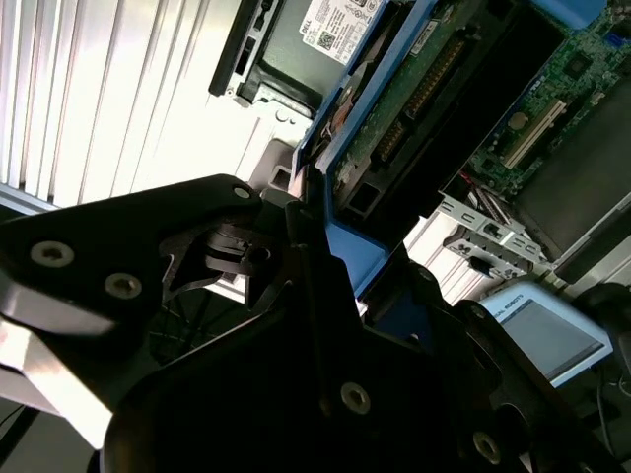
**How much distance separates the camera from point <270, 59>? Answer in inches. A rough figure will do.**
11 inches

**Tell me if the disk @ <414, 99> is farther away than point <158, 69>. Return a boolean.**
false

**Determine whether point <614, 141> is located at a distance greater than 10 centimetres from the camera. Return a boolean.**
true

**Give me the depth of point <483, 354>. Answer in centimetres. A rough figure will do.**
11 centimetres

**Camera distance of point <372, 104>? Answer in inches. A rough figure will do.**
6 inches

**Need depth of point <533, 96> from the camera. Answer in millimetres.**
419 millimetres

